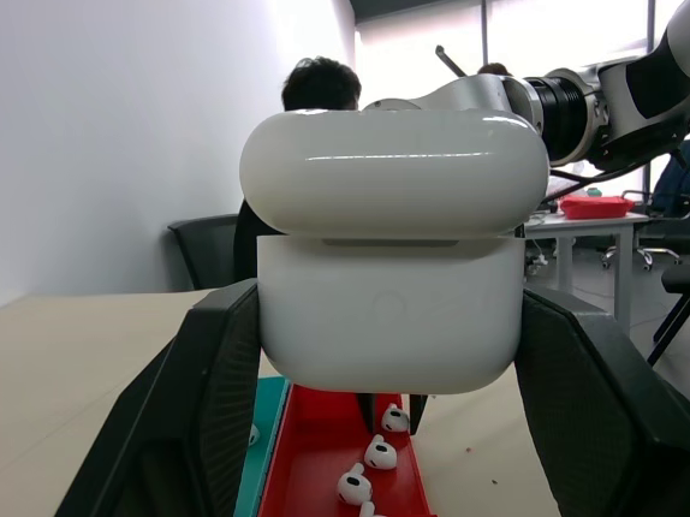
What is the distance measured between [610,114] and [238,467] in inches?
14.35

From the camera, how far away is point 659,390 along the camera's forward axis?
60mm

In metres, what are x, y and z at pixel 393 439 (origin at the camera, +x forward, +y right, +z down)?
(0.326, 0.034, 0.126)

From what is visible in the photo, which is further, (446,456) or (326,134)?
(446,456)

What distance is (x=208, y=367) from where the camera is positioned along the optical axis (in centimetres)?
6.7

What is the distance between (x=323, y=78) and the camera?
0.98 meters

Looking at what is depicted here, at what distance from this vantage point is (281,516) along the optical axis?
262 millimetres

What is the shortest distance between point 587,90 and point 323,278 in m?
0.33

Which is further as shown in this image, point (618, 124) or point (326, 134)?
point (618, 124)

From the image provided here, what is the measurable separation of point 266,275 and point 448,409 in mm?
352

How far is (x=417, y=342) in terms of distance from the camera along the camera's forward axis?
0.09 meters

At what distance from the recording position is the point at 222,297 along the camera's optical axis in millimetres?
88

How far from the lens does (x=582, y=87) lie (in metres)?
0.34

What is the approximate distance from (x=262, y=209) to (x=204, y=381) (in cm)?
3.1

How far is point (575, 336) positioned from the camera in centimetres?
7.2

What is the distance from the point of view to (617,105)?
1.103 feet

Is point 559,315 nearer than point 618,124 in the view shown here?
Yes

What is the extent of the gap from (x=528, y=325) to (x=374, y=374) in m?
0.03

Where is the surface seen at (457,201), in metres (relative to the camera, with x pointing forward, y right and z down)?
(0.075, 0.018, -0.009)

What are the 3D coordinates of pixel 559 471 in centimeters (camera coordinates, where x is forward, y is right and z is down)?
(7.3, 3.4, 3.4)
